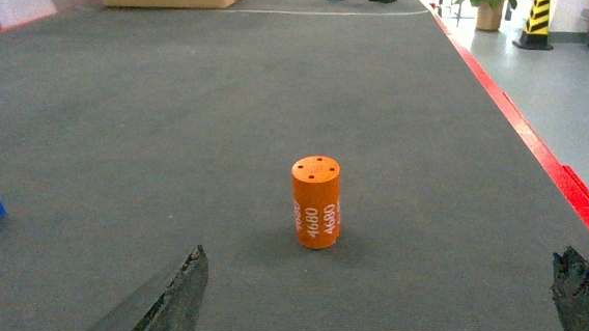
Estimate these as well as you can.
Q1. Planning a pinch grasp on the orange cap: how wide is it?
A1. 1.6 in

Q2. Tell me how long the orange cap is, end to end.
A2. 3.6 in

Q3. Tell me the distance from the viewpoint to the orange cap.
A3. 14.7 in

